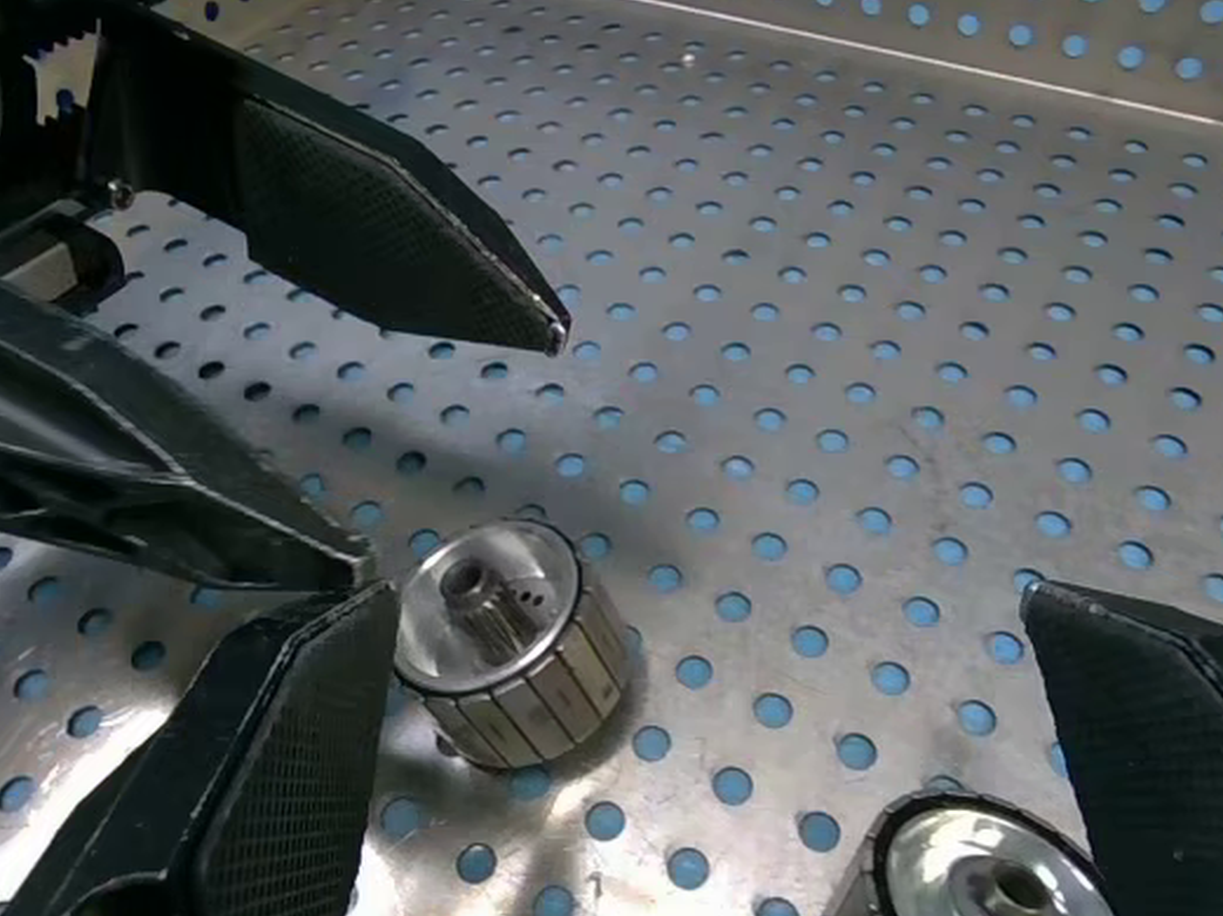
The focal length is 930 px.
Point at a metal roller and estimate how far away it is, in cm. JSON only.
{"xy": [512, 656], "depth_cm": 13.3}
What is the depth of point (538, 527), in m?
0.148
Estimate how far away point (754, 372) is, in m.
0.201
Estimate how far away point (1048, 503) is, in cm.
17.6
